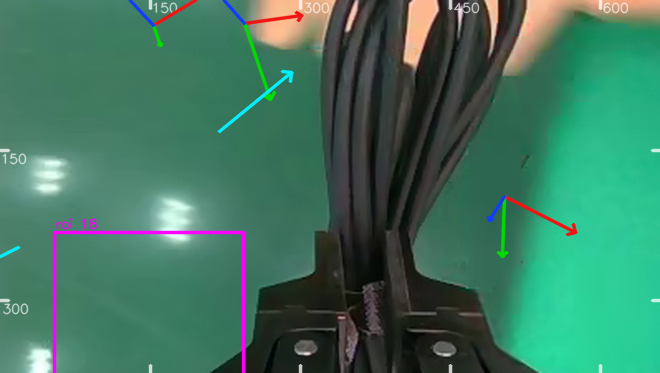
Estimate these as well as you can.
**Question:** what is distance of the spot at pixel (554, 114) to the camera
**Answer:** 432 mm

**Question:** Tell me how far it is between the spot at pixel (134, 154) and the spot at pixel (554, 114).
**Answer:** 437 mm

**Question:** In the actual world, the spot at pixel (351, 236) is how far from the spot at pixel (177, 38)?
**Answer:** 540 mm

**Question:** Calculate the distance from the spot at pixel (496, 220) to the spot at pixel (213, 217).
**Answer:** 283 mm

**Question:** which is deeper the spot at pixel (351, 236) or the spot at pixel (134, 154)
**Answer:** The spot at pixel (134, 154)

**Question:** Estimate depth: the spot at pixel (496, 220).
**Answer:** 458 mm

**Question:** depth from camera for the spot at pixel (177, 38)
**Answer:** 666 mm

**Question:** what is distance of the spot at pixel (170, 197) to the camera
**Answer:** 688 mm

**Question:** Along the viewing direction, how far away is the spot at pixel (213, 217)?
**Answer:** 648 mm

